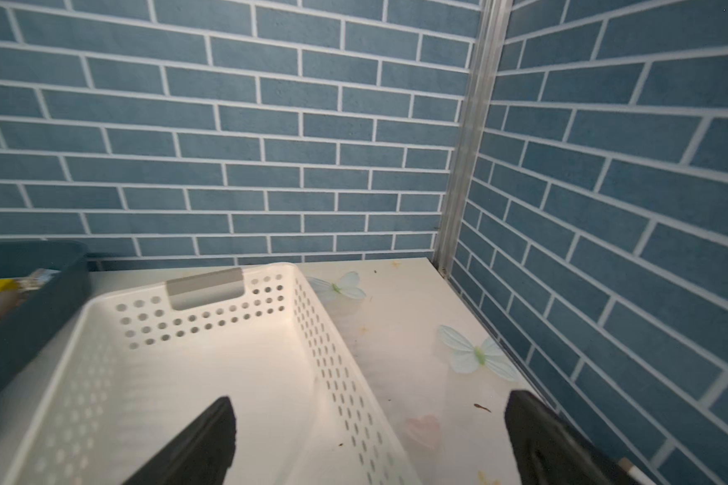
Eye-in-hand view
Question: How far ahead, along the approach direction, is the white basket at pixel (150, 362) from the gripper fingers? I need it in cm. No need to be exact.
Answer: Approx. 17cm.

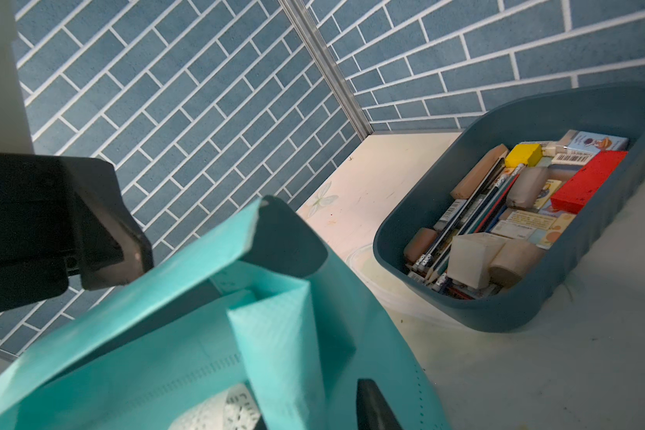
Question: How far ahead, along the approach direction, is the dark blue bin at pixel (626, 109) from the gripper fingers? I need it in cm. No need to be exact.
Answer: Approx. 21cm.

